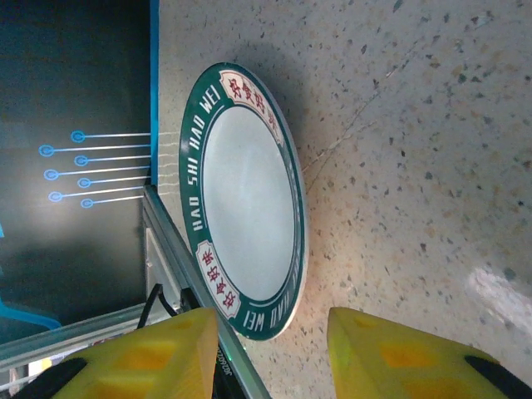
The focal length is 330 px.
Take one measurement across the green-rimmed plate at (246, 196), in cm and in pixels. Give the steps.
True size ≈ 16.6 cm
Edge pixels: (225, 62), (262, 340)
Size in pixels = √((262 - 225)² + (340 - 62)²) = 280 px
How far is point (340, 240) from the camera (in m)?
0.156
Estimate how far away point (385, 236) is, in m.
0.133
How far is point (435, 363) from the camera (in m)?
0.061
